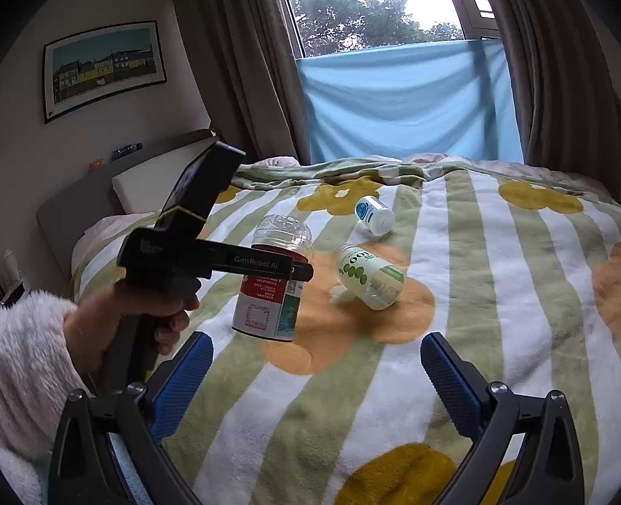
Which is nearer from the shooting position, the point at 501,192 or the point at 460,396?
the point at 460,396

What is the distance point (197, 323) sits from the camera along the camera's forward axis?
1.197ft

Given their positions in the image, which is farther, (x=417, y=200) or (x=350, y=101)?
(x=350, y=101)

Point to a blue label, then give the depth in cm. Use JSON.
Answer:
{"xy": [362, 209], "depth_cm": 50.6}

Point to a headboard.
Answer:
(72, 199)

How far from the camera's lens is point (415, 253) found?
0.406 m

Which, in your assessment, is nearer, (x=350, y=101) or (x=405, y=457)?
(x=405, y=457)

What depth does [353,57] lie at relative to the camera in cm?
91.2

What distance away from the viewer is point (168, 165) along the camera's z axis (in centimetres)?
100.4

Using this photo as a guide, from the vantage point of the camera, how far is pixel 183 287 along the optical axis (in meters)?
0.166

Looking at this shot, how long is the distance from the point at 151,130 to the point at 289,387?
1.371 m

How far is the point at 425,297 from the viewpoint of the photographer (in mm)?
311

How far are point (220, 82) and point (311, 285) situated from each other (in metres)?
1.297

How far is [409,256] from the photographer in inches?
15.85

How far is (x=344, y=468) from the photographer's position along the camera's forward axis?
150mm

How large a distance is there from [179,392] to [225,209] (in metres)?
0.769

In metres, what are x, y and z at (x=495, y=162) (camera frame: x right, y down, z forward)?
(0.693, -0.352, 0.700)

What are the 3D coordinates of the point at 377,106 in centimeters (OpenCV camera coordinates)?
(31.8, -70.6, 101.4)

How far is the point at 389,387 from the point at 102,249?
81.7 centimetres
